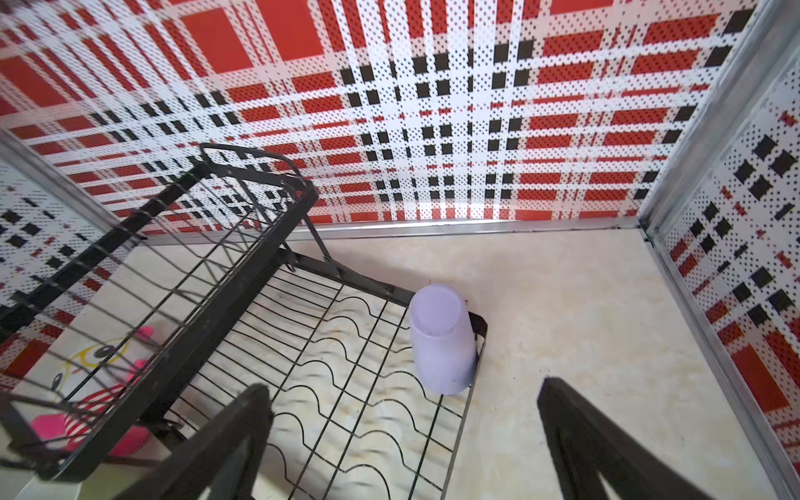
How far must I push the gripper forward so the fingertips line up with the lilac tumbler in millimeters? Number only. 151
What lateral offset do the fingertips have to make up to be aligned with the lilac tumbler in millimeters? right: 39
